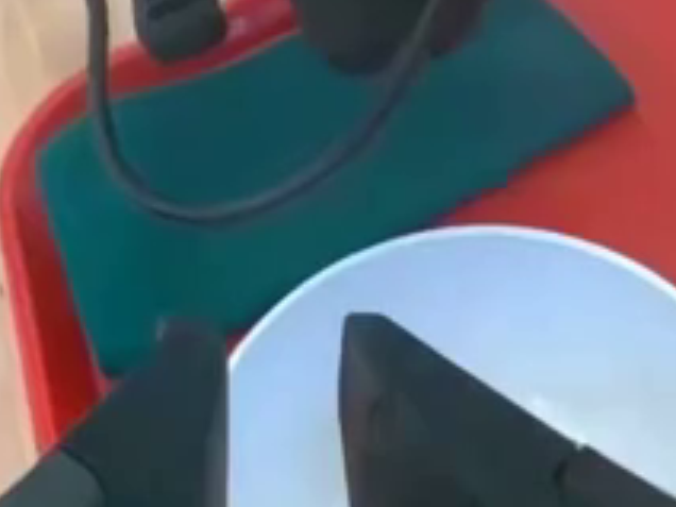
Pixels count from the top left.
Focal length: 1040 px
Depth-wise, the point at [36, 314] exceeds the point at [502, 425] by 13 in.
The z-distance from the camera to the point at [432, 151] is 17 in.
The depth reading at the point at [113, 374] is 16 in.
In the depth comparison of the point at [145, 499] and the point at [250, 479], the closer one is the point at [145, 499].
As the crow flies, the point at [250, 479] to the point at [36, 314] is 7 in.
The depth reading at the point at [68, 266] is 17 in.
